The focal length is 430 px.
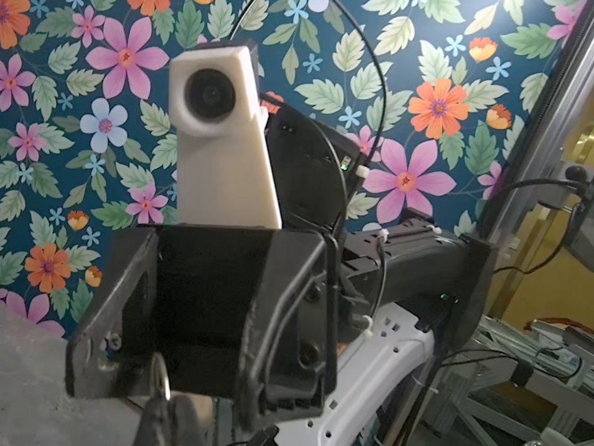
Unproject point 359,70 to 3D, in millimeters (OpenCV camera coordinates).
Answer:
(91, -229, 718)

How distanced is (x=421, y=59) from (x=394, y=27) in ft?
0.205

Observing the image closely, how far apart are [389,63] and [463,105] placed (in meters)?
0.131

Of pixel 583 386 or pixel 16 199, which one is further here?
pixel 583 386

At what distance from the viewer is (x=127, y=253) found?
0.545 feet

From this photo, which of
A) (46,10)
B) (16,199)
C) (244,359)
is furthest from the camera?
(16,199)

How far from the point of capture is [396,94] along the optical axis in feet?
2.416

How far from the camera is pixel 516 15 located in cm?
74.6

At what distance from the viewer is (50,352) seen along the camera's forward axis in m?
0.619

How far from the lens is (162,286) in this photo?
19.3 cm

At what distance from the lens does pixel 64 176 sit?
0.686m

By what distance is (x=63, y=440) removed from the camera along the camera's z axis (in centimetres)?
49.9

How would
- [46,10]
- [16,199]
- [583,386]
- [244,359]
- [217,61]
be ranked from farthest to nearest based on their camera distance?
[583,386], [16,199], [46,10], [217,61], [244,359]

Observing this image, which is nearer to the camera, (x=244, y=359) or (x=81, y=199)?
(x=244, y=359)

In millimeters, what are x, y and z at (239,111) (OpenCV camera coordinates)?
(-25, -44, 179)

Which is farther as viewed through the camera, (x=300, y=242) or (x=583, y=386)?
(x=583, y=386)

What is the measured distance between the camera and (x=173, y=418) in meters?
0.085

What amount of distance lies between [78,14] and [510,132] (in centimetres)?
72.1

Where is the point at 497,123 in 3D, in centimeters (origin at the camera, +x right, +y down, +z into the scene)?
(29.3, -14.9, 77.1)

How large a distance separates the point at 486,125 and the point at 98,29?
2.116ft

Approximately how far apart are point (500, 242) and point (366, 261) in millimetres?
475

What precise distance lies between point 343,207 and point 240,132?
0.396ft

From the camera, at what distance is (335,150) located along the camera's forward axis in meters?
0.277
